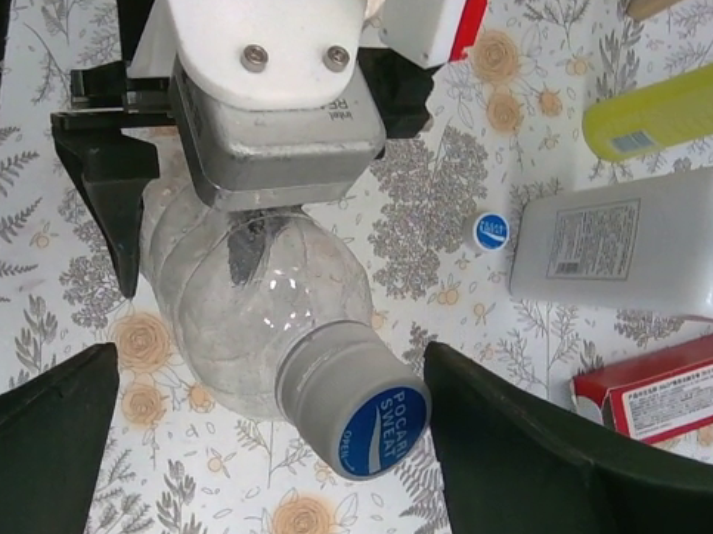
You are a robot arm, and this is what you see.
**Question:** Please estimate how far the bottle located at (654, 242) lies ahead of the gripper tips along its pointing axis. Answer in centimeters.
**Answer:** Approx. 13.0 centimeters

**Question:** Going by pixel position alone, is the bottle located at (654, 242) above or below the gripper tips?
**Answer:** Above

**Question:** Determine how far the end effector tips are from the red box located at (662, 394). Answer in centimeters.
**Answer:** Approx. 38.6 centimeters

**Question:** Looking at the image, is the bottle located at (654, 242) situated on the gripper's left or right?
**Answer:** Right

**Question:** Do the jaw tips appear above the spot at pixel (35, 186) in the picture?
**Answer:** No

